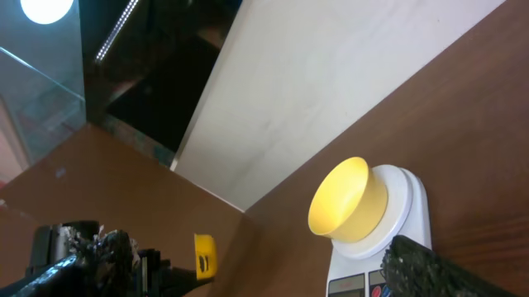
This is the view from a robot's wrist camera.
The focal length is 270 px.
- Would a 39 cm advance along the gripper axis leave the fingertips short of the level of the pale yellow bowl at 362,205? Answer yes or no.
- No
- Along the image's horizontal axis, which side of the scale at 355,279 do the jaws fall on?
- Left
- The pale yellow bowl at 362,205 is the goal: which vertical direction on screen gets the scale at 355,279 there?
- Up
- As seen in the picture, which way should the gripper move horizontally to close the gap between itself and the pale yellow bowl at 362,205?
- Right
